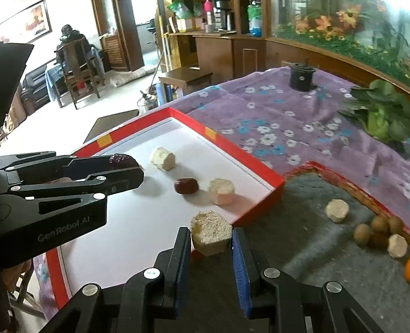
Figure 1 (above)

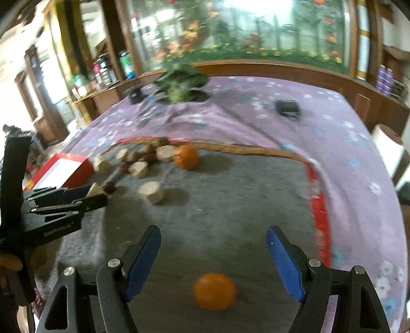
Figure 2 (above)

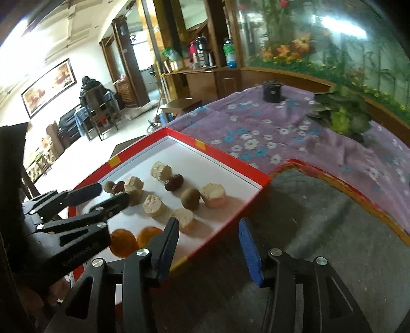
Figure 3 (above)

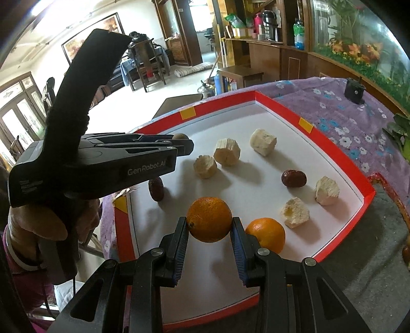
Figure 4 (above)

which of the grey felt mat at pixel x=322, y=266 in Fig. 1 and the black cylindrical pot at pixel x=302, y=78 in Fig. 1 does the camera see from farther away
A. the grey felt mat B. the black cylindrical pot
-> B. the black cylindrical pot
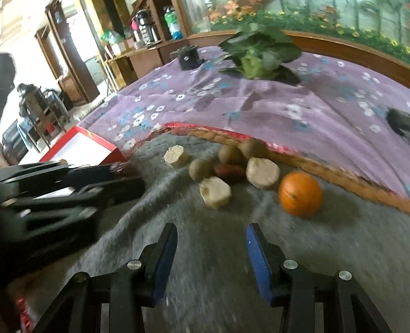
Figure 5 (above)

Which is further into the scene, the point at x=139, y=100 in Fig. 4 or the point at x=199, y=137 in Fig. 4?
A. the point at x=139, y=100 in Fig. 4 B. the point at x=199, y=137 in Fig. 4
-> A. the point at x=139, y=100 in Fig. 4
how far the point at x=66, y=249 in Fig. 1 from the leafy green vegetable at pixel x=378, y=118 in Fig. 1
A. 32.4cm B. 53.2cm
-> B. 53.2cm
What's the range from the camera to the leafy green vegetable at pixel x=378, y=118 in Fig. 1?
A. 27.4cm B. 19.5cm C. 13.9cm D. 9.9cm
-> A. 27.4cm
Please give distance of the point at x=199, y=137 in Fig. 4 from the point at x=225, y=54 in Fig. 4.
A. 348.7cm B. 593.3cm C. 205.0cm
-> C. 205.0cm
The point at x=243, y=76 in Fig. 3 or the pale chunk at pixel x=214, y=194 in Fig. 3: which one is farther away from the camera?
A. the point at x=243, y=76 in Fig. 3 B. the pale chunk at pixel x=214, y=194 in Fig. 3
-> A. the point at x=243, y=76 in Fig. 3
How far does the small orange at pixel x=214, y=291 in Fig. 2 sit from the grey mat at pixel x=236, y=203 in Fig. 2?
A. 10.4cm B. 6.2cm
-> A. 10.4cm
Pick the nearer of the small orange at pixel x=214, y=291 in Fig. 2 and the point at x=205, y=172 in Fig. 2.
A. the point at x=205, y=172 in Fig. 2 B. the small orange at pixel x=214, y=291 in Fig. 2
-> B. the small orange at pixel x=214, y=291 in Fig. 2
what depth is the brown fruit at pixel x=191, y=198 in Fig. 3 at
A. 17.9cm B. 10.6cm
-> A. 17.9cm
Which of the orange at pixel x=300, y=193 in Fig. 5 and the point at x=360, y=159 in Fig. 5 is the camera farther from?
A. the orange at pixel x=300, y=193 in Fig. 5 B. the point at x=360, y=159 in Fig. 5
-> B. the point at x=360, y=159 in Fig. 5
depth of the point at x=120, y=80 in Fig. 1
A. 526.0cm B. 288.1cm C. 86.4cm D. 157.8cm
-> B. 288.1cm
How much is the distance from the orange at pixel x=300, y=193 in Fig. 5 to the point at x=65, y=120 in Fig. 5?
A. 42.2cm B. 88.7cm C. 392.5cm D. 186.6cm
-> C. 392.5cm
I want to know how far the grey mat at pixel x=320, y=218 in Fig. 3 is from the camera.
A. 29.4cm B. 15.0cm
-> B. 15.0cm
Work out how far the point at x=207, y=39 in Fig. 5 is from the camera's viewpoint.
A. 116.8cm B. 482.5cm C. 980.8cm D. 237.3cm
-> A. 116.8cm
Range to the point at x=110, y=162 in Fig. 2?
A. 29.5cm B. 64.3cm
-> A. 29.5cm
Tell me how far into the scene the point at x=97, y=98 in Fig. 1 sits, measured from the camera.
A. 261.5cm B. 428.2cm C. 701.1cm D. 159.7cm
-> A. 261.5cm
